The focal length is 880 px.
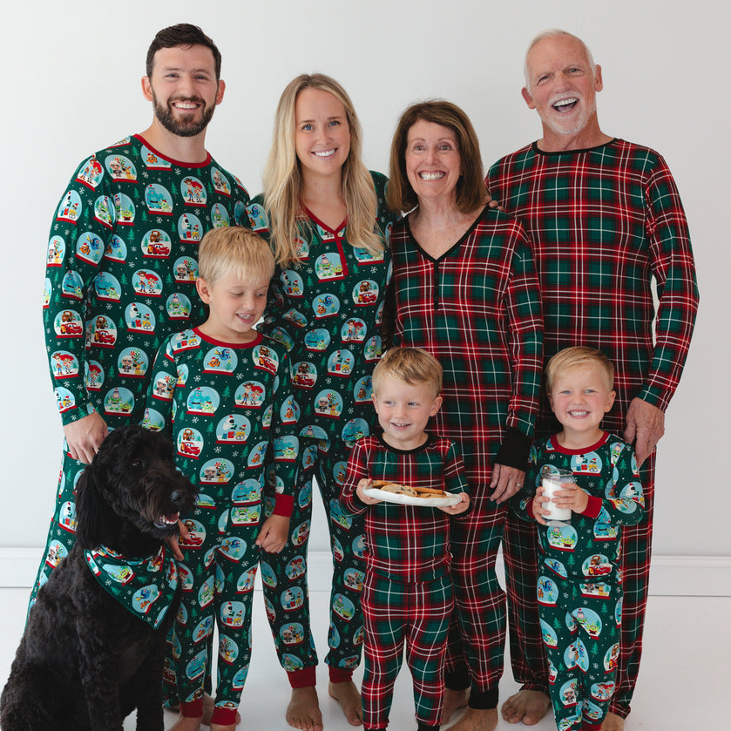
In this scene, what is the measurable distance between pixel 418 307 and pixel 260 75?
149cm

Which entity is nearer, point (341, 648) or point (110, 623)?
point (110, 623)

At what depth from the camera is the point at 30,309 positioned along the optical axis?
366cm

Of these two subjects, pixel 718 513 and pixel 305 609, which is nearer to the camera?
pixel 305 609

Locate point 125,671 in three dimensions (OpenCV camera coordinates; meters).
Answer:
(-0.62, 0.79, 2.25)

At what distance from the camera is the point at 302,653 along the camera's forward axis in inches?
109

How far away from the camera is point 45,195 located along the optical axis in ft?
11.9

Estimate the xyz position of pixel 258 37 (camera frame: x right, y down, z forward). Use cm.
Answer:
(-42, -130, 351)

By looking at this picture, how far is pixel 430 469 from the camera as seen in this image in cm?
235

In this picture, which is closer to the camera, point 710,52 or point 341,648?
point 341,648

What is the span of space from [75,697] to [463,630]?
111 cm

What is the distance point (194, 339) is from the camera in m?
2.38

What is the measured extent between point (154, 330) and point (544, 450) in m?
1.16

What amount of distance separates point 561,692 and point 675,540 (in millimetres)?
1611

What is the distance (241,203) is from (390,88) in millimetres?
1152

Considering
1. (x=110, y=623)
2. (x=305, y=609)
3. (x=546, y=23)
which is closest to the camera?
(x=110, y=623)

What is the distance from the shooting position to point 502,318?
2.56 metres

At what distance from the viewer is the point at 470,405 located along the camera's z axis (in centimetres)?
254

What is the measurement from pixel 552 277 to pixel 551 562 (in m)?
0.84

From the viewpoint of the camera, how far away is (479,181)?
8.43 feet

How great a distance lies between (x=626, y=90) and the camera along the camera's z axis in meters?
3.56

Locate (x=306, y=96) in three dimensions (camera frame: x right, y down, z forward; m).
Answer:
(-0.17, -0.77, 2.54)

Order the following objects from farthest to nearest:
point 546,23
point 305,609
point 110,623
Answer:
point 546,23 → point 305,609 → point 110,623
